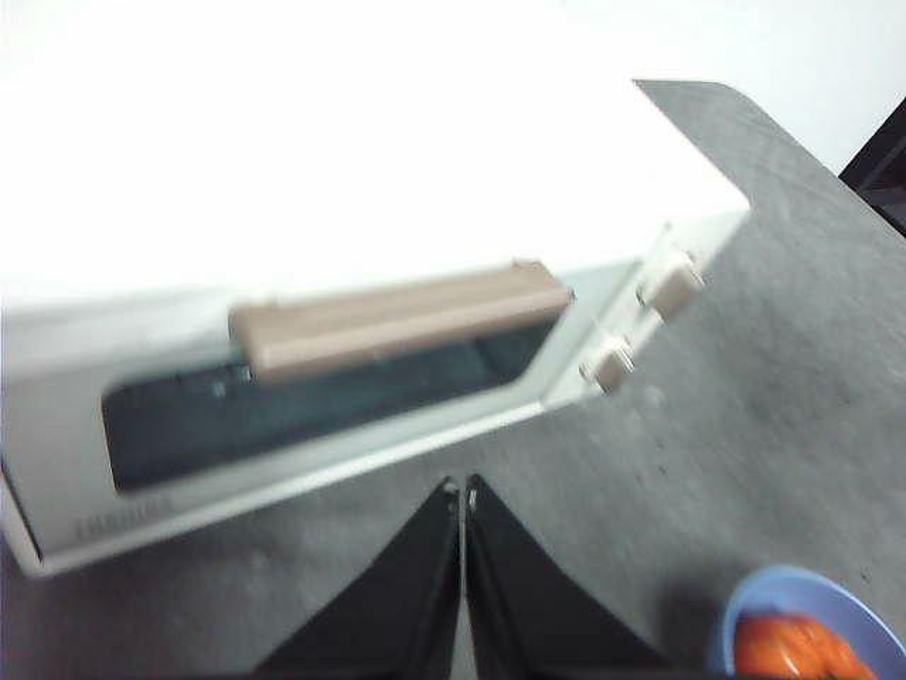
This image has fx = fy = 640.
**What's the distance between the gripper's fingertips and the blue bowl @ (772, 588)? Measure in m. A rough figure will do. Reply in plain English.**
The fingertips are 0.35m from the blue bowl.

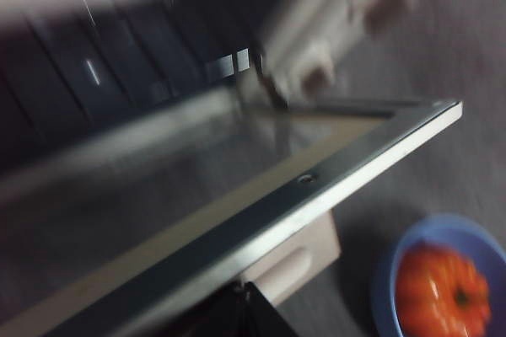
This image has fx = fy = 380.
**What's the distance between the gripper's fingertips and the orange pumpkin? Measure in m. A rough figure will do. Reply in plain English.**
The fingertips are 0.22m from the orange pumpkin.

